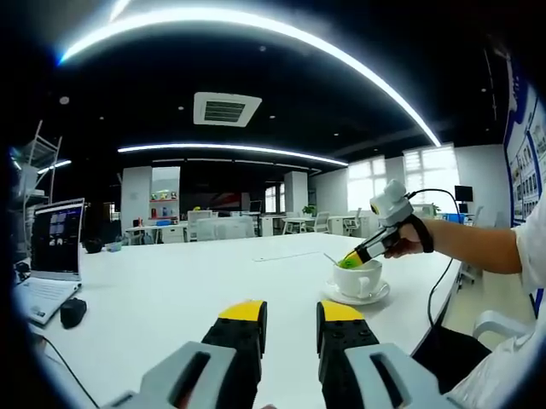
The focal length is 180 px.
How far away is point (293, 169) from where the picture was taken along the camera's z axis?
6.391m

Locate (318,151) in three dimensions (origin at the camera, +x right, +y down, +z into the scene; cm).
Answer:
(89.2, -194.5, 469.0)

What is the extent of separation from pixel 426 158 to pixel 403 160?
0.781m

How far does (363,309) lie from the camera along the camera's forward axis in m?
0.286

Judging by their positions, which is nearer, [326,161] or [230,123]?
[230,123]

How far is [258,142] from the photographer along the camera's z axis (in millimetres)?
3946

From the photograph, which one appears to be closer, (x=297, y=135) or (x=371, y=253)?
(x=371, y=253)

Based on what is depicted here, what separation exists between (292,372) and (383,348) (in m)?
0.165

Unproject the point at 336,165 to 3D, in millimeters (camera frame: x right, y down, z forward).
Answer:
(1796, -1992, 6086)

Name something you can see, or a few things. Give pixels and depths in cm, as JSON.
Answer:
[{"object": "white saucer", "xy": [357, 296], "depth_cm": 30.4}, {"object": "desk", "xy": [171, 290], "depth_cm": 35.9}]

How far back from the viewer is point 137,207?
13.104 feet

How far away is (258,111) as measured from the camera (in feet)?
8.449

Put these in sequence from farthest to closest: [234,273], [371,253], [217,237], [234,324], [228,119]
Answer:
[228,119]
[217,237]
[234,273]
[371,253]
[234,324]

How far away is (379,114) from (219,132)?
122.45 inches

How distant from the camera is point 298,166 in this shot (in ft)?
20.328

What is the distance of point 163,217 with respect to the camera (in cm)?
333.3

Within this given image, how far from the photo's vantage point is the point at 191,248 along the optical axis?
87.6 centimetres

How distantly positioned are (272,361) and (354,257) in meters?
0.230
